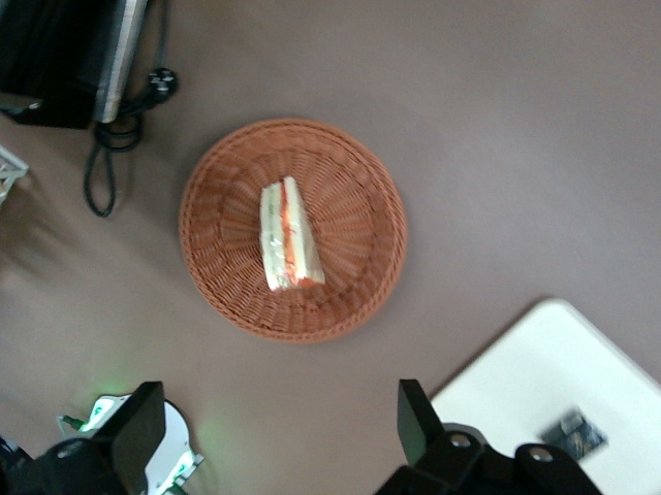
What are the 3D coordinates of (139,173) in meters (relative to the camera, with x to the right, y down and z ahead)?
(-0.274, -0.112, 0.566)

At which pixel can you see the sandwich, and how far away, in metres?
(288,234), 0.472 metres

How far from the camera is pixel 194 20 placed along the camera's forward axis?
0.510m

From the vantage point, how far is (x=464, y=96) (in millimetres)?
506

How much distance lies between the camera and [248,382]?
635mm

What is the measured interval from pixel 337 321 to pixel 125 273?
0.333 metres

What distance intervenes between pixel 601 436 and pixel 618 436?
0.049m

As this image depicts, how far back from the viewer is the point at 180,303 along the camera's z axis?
611 millimetres

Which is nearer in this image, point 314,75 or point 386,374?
point 314,75

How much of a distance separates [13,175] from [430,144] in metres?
0.585

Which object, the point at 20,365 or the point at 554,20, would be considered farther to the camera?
the point at 20,365

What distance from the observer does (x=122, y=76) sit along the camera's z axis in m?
0.456

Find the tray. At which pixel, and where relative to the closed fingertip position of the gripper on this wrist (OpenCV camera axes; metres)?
(562,357), offset (0.345, 0.100, 0.414)

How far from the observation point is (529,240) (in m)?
0.543

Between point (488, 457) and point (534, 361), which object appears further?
point (534, 361)

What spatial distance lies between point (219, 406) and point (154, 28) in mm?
562

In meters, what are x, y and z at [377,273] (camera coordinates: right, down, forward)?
(0.059, 0.028, 0.532)

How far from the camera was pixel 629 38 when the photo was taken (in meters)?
0.477

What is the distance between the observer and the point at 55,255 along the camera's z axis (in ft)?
1.998
